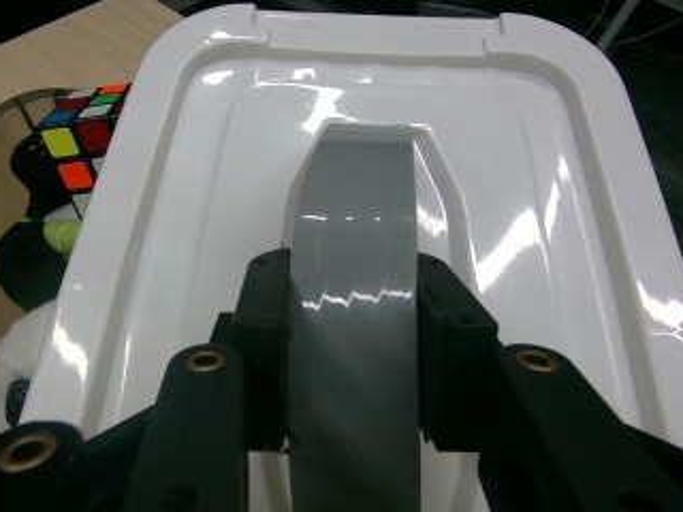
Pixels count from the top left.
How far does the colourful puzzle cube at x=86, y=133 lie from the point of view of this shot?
Around 22.4 cm

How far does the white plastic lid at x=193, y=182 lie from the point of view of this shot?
Around 16.2 cm

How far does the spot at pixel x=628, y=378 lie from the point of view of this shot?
Around 11.8 cm

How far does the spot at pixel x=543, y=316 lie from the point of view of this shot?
Around 13.3 cm

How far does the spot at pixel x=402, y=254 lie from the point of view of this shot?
Around 9.1 cm

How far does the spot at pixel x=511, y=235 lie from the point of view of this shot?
Around 14.9 cm

